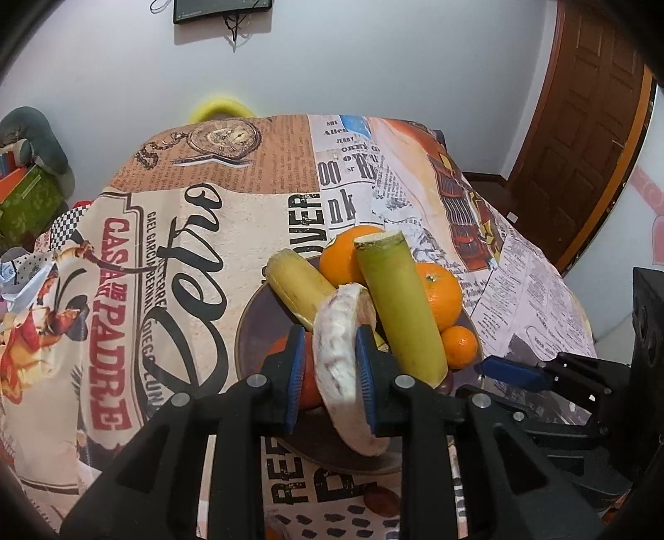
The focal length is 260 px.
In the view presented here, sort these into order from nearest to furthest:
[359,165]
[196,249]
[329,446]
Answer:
[329,446], [196,249], [359,165]

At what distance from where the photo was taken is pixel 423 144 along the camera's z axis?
1.390 feet

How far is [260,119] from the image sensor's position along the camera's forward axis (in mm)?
435

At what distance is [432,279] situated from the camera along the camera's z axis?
0.627 ft

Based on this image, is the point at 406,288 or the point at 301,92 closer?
the point at 406,288

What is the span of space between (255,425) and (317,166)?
1.201 ft

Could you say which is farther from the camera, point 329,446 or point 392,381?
point 329,446

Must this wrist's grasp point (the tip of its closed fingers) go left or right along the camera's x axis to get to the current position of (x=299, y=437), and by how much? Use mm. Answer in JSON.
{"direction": "left", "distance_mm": 20}

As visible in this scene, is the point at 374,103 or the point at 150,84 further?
the point at 374,103

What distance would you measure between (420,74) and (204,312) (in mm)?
1464

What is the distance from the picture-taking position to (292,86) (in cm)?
93.8

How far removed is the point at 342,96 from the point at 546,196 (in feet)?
5.425

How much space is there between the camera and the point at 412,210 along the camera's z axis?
0.317 meters

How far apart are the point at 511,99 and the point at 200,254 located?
2.112 meters

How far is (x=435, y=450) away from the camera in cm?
4.9

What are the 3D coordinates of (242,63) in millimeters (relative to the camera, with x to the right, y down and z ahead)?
(-385, -872, 779)

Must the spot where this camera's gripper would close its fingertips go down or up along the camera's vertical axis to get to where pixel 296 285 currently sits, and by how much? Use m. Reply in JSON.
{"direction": "up", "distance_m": 0.022}

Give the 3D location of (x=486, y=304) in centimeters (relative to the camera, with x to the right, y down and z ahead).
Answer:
(16.5, 3.9, 23.7)

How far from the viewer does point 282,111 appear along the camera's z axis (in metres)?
1.020

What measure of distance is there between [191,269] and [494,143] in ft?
6.968

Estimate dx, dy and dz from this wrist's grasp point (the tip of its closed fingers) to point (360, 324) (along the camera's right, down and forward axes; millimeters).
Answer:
(15, -5, 2)

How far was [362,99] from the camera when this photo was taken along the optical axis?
1.081m

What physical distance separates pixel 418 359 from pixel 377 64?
1.323 meters

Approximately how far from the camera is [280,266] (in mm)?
188

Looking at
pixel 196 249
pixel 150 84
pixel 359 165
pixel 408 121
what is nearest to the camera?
pixel 196 249

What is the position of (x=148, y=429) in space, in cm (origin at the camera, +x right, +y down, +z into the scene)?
(-5.4, 4.7, 4.9)

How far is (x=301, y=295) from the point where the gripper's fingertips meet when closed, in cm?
5.3
